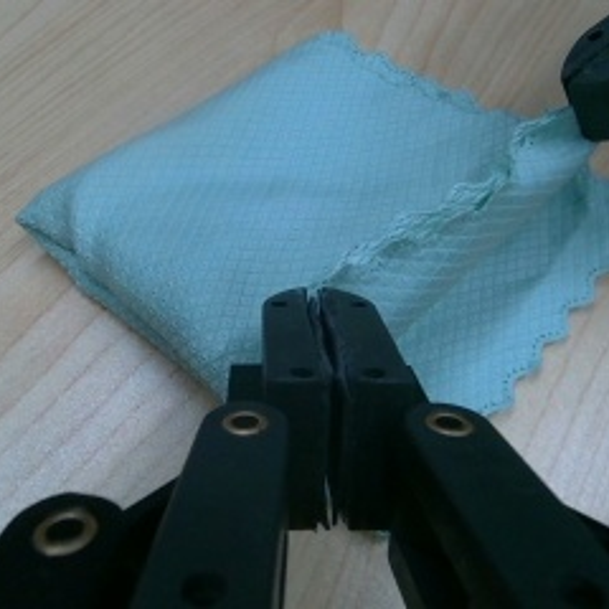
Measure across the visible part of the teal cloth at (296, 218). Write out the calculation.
Actual size: about 12.7 cm
Endpoints: (107, 154), (566, 309)
Size in pixels = sqrt((566 - 107)^2 + (309 - 154)^2) = 484 px
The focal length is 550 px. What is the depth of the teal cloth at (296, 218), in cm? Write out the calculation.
Depth = focal length * actual size / size in pixels = 550 * 12.7 / 484 = 14.4 cm
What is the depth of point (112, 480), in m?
0.123
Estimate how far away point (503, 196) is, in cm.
12.5
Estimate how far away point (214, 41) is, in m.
0.199
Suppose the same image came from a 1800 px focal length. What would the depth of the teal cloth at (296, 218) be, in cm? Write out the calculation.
Depth = focal length * actual size / size in pixels = 1800 * 12.7 / 484 = 47.2 cm
